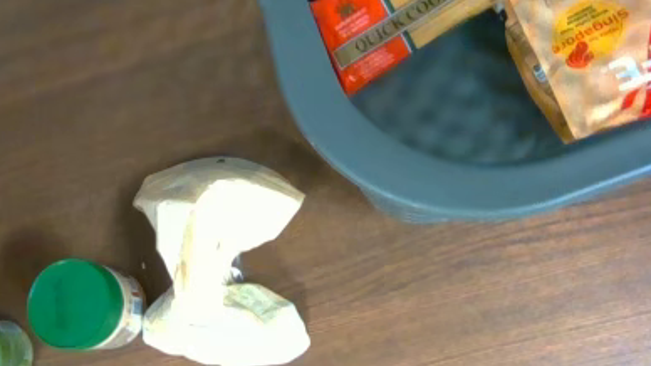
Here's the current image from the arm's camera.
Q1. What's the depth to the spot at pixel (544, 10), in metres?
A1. 0.418 m

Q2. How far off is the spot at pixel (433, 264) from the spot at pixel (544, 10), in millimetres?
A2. 202 mm

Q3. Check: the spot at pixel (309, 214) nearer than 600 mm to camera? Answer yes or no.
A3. yes

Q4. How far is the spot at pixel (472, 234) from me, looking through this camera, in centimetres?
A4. 45.8 cm

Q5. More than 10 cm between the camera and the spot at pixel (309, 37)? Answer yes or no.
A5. yes

